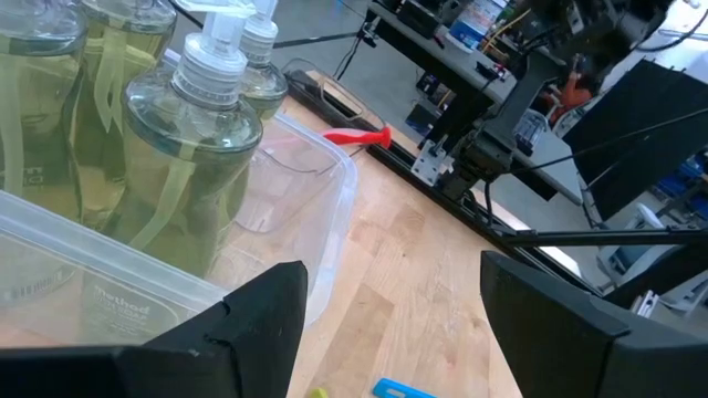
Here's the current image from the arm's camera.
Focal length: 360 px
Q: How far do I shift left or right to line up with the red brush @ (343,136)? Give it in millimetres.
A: About 29 millimetres left.
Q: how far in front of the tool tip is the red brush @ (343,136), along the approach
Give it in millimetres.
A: I'd say 382 millimetres.
